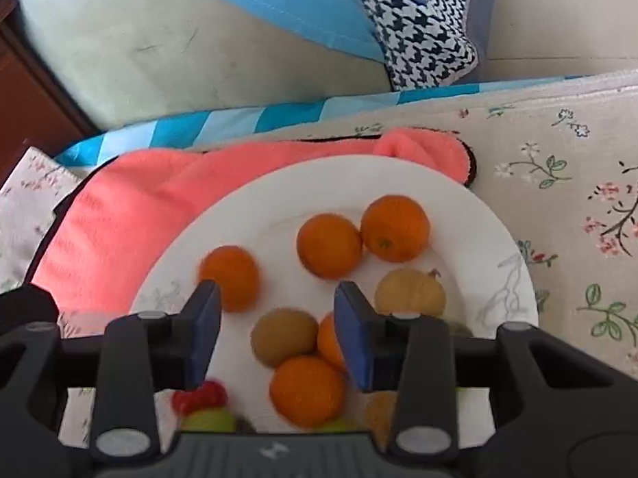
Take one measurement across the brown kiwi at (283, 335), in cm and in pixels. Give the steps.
Actual size ≈ 3.1 cm
Edge pixels: (251, 347), (318, 323)
Size in pixels = √((318 − 251)² + (347 − 323)²) = 71 px
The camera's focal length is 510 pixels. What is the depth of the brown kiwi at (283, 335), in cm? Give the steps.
Depth = focal length × actual size ÷ size in pixels = 510 × 3.1 ÷ 71 = 22.3 cm
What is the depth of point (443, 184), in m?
0.236
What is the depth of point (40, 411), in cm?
6.6
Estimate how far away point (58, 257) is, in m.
0.319
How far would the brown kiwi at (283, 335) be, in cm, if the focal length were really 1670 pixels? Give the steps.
Depth = focal length × actual size ÷ size in pixels = 1670 × 3.1 ÷ 71 = 72.9 cm
